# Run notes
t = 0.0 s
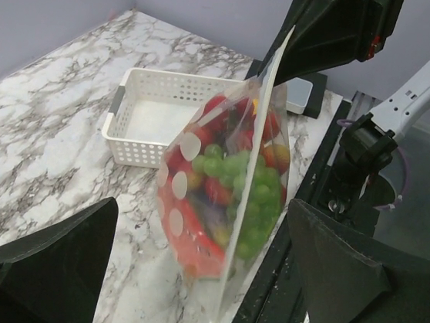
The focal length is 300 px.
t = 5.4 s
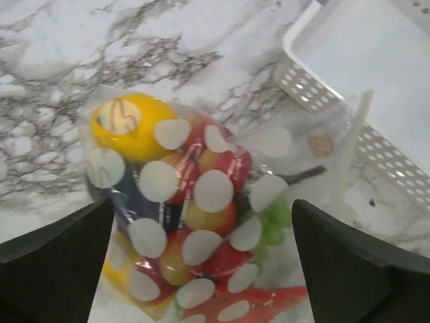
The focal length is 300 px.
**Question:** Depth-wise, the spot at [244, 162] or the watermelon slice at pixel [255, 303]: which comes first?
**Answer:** The spot at [244, 162] is the nearer one.

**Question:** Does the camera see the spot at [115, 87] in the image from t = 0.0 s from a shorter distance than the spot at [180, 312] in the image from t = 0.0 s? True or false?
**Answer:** false

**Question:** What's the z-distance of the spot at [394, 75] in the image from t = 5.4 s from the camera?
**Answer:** It's 0.386 m away.

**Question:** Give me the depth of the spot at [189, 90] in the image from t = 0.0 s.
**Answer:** 0.677 m from the camera.

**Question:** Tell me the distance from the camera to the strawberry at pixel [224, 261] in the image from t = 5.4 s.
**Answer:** 0.225 m or so.

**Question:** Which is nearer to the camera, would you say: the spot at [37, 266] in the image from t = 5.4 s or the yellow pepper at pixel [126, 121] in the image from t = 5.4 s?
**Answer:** The nearer one is the spot at [37, 266] in the image from t = 5.4 s.

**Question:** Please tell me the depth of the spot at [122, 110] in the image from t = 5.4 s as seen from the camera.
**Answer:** Around 0.228 m.

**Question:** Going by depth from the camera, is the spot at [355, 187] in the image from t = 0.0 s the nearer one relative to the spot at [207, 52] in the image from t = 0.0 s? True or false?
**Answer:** true

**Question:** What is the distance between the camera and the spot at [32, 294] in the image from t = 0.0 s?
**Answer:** Looks like 0.079 m.

